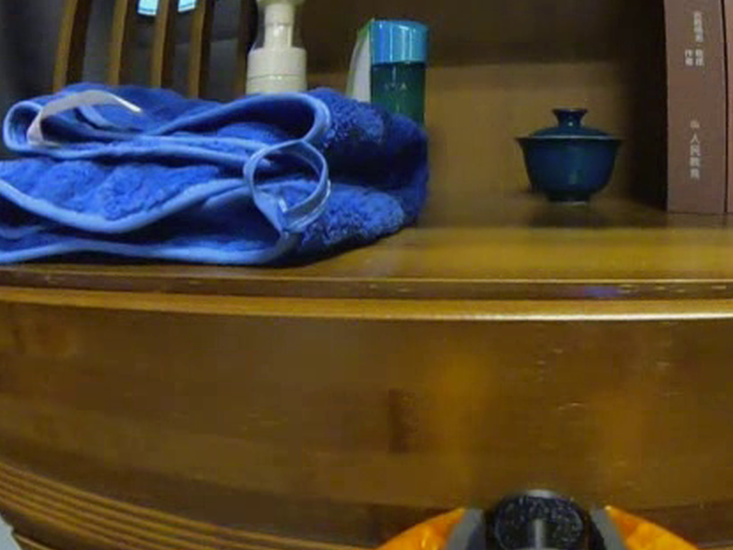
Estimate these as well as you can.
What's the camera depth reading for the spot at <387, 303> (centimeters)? 14.9 centimeters
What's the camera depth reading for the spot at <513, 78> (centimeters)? 44.9 centimeters
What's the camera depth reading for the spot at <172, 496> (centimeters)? 17.1 centimeters
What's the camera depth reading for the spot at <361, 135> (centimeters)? 22.1 centimeters
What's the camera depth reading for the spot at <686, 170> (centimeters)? 28.7 centimeters
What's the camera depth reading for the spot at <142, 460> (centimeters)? 17.2 centimeters
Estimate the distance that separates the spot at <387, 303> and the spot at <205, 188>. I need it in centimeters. 8.0 centimeters
